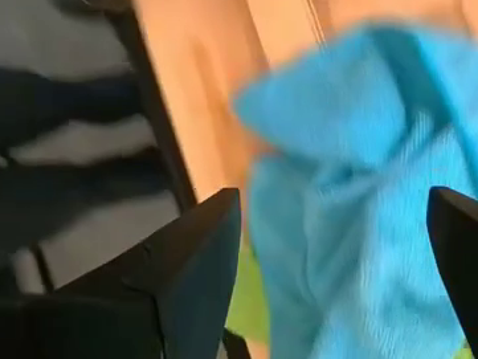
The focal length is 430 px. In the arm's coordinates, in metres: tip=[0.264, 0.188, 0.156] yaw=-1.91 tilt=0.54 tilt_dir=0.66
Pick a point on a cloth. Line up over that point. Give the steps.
Cloth: at (404, 111)
Going straight down, the gripper lands at: (421, 154)
Gap right in the picture ≈ -0.012 m
Gap up in the picture ≈ 0.020 m
Picture right, in the arm's axes = (cos(yaw), sin(yaw)) = (cos(-1.91), sin(-1.91)) = (-0.333, -0.943)
Picture up, in the arm's axes = (-sin(yaw), cos(yaw)) = (0.943, -0.333)
Move = gap right * picture right + gap up * picture up = -0.012 * (-0.333, -0.943) + 0.020 * (0.943, -0.333) = (0.023, 0.005) m
Target = tip + move = (0.264, 0.188) + (0.023, 0.005) = (0.287, 0.193) m
Distance to move = sqrt(0.023^2 + 0.005^2) = 0.024 m
Lined up before the move (within 0.02 m)? 0.024 >= 0.02, so no
